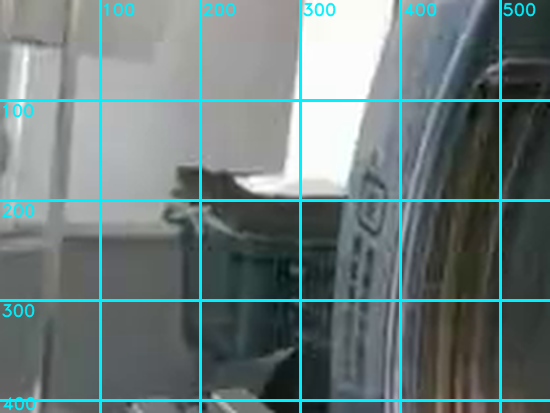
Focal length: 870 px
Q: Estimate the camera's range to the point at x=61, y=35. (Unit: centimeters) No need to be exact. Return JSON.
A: {"answer_cm": 145}
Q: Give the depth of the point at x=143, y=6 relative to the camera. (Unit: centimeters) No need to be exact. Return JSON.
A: {"answer_cm": 156}
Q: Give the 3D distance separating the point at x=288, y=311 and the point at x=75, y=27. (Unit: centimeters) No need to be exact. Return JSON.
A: {"answer_cm": 65}
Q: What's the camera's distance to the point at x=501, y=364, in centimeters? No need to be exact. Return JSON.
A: {"answer_cm": 35}
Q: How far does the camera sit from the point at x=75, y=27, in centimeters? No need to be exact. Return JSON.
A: {"answer_cm": 144}
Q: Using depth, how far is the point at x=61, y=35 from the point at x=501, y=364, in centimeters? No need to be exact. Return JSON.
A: {"answer_cm": 123}
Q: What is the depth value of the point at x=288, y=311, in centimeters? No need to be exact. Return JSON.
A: {"answer_cm": 171}
